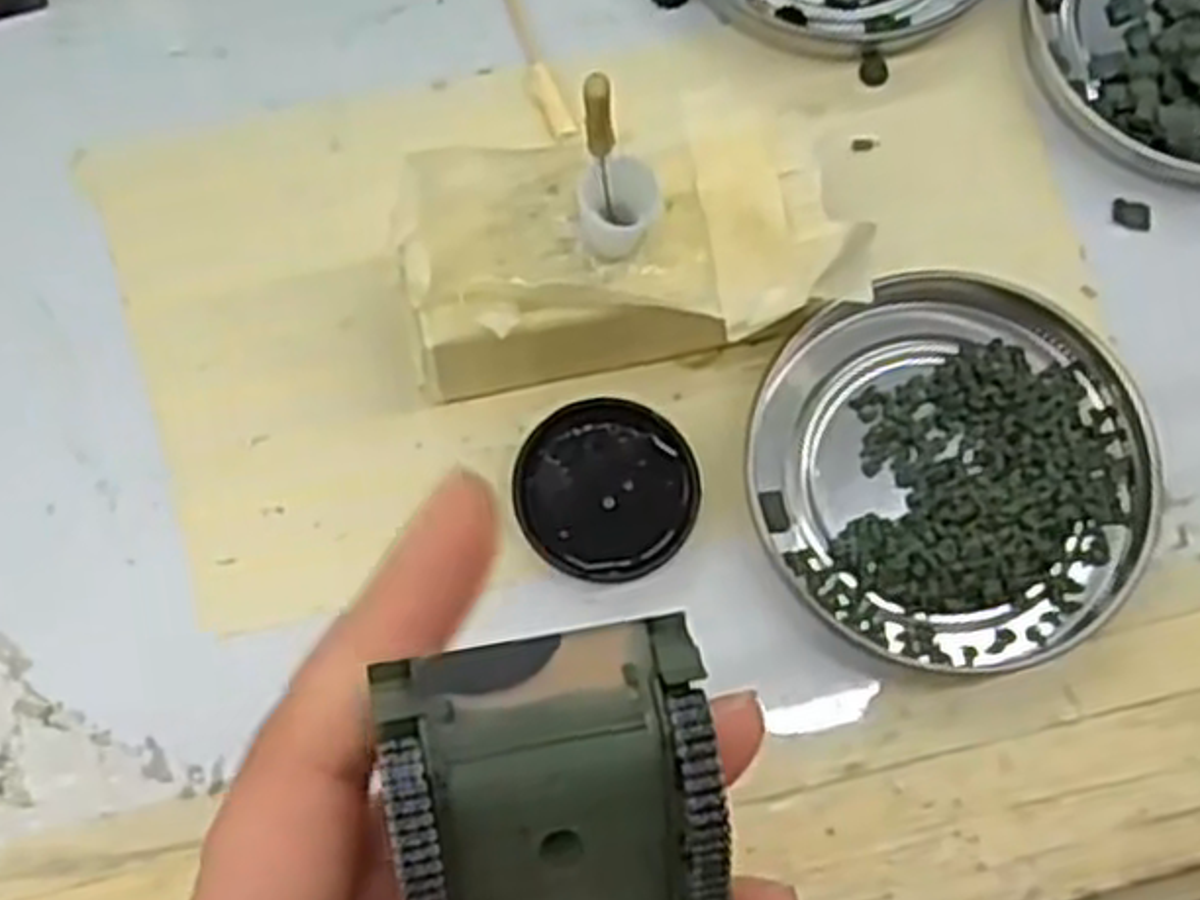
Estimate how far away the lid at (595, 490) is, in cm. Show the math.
Edges: (511, 490), (701, 490)
Real size ≈ 3.7 cm
Size in pixels = 701 − 511 = 190 px
Focal length ≈ 1330 px
Depth = focal length × real size / size in pixels = 1330 × 3.7 / 190 = 25.9 cm
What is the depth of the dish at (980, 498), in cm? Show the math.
Edges: (746, 472), (1162, 474)
Real size ≈ 8.2 cm
Size in pixels = √((1162 − 746)² + (474 − 472)²) = 416 px
Depth = focal length × real size / size in pixels = 1330 × 8.2 / 416 = 26.2 cm
